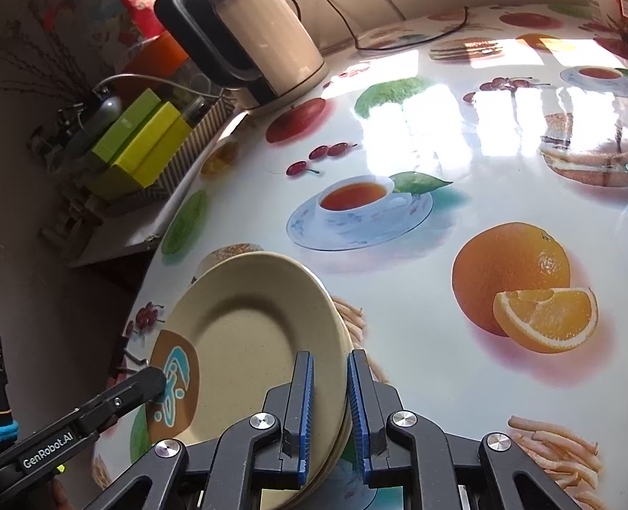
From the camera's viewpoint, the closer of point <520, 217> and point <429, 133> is point <520, 217>.
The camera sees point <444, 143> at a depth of 0.20m.
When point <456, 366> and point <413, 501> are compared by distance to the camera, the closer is point <413, 501>.
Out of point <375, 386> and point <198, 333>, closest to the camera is point <375, 386>.
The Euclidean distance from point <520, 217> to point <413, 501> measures 0.15m.
